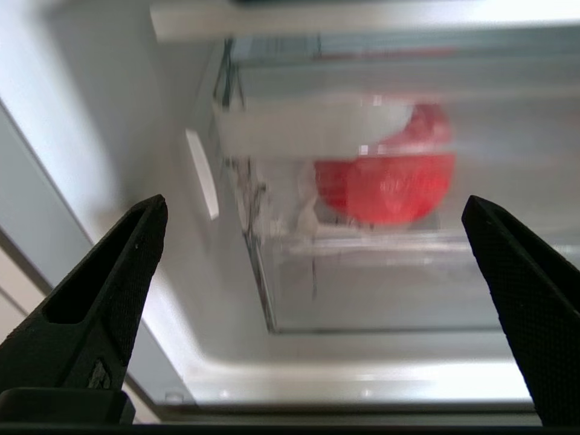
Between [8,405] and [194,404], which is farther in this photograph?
[194,404]

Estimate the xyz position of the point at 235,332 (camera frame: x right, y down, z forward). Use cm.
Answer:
(-2.9, 6.1, 21.1)

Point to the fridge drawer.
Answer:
[380, 284]

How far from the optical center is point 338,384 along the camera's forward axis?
0.696ft

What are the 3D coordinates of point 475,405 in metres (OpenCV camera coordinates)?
(0.105, 0.107, 0.226)

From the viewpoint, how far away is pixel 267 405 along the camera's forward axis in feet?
0.75

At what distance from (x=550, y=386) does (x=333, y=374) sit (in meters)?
0.14

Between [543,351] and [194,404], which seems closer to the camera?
[543,351]

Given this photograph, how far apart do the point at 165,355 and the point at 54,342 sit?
0.447ft

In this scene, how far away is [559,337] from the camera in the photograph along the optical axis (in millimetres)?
81

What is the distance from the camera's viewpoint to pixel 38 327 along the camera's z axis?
7.4 cm

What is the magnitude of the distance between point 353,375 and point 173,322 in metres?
0.10

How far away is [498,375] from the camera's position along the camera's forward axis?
8.30 inches

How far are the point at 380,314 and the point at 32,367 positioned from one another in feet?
0.60

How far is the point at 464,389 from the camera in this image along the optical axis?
0.699 ft

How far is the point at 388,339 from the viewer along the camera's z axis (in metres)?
0.22

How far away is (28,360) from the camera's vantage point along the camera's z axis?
0.223 feet

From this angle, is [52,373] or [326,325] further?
[326,325]
